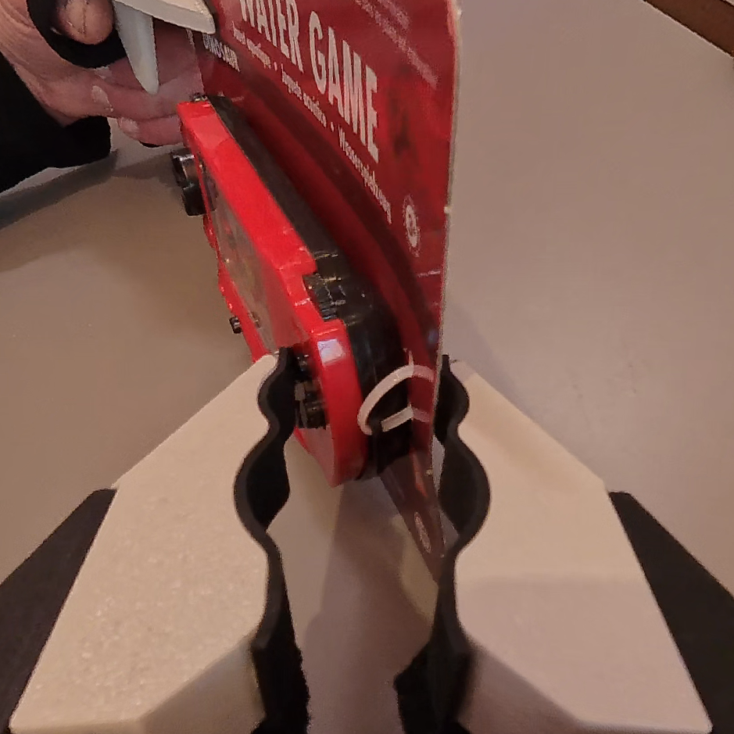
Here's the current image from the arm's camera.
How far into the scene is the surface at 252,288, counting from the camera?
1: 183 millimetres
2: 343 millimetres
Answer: 1
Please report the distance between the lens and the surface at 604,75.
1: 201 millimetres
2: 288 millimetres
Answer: 2
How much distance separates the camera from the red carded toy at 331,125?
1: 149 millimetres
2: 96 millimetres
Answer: 1
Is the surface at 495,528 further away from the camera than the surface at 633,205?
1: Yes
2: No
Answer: 2
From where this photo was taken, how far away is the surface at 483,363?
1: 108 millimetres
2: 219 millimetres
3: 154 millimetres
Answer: 2
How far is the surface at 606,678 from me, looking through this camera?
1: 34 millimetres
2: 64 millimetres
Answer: 2
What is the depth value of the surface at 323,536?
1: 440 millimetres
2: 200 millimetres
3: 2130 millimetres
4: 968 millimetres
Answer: 2
